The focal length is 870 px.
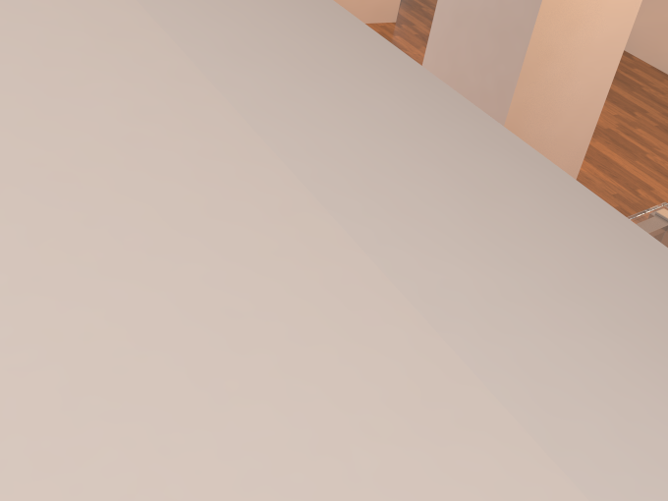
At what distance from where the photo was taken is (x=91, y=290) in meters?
0.23

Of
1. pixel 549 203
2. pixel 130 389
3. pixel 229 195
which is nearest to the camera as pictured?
pixel 130 389

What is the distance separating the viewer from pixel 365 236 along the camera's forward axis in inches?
10.8

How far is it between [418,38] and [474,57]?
6.85ft

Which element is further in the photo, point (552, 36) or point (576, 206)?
point (552, 36)

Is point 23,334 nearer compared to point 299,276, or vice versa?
point 23,334

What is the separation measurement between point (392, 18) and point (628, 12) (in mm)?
2568

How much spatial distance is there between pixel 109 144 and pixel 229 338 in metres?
0.11

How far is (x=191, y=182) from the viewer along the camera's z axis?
0.93ft

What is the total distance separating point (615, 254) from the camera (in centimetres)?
29

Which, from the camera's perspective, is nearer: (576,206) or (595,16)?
(576,206)

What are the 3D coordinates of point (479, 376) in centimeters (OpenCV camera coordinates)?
(4, 3, 23)

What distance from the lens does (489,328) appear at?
9.7 inches

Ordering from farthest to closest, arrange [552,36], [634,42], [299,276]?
[634,42]
[552,36]
[299,276]

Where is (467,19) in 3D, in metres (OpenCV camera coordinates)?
(0.65, -1.13, 4.25)

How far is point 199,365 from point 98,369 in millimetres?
24

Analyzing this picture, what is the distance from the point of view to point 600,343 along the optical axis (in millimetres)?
249

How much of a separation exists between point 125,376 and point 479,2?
13.8 feet

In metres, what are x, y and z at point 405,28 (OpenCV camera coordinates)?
(0.52, -1.62, 6.37)

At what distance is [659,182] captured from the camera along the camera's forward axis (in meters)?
4.94

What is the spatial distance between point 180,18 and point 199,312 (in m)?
0.22

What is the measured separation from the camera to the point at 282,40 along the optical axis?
400 millimetres

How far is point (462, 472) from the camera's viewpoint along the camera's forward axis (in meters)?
0.20
